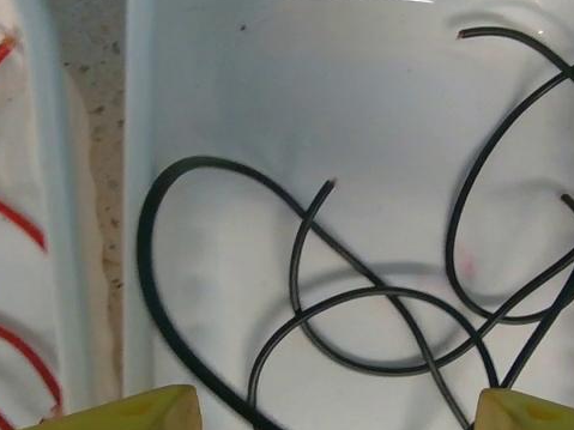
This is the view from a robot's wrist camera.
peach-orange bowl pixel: peach-orange bowl not visible
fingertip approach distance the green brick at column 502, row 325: green brick not found
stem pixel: not in view
white tray pixel: column 367, row 88
